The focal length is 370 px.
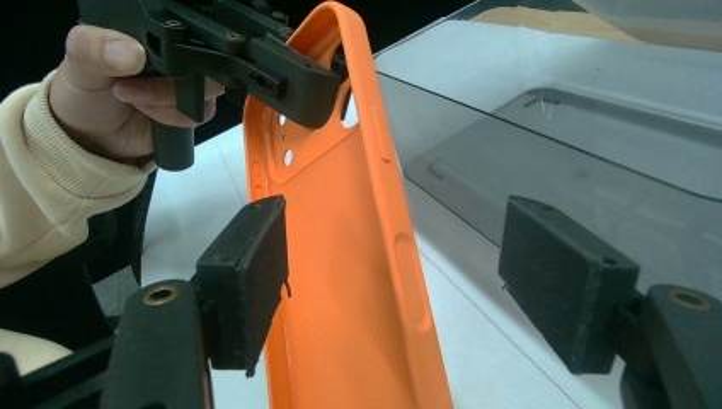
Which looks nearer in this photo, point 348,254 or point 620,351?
point 620,351

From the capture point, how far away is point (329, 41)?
14.0 centimetres

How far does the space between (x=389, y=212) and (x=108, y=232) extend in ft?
1.334

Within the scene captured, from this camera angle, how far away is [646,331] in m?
0.061

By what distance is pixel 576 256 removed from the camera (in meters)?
0.072

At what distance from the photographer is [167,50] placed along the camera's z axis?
0.143 m

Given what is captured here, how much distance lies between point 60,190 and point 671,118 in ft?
1.396

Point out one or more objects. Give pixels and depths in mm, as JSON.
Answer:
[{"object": "case", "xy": [341, 256], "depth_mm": 133}]

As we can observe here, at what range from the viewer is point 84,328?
0.435m

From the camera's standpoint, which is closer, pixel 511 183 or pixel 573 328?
pixel 573 328

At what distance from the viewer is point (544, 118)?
1.013 feet

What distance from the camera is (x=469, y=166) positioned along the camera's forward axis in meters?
0.205

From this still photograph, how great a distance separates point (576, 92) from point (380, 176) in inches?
11.84

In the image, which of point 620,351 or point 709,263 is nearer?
point 620,351

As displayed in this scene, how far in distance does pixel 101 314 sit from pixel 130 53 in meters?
0.419

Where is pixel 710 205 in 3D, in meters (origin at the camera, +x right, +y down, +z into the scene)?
(0.093, 0.000, 0.097)

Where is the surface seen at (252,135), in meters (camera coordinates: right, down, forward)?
(-0.051, -0.033, 0.176)

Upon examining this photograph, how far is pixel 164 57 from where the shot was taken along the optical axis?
5.73 inches
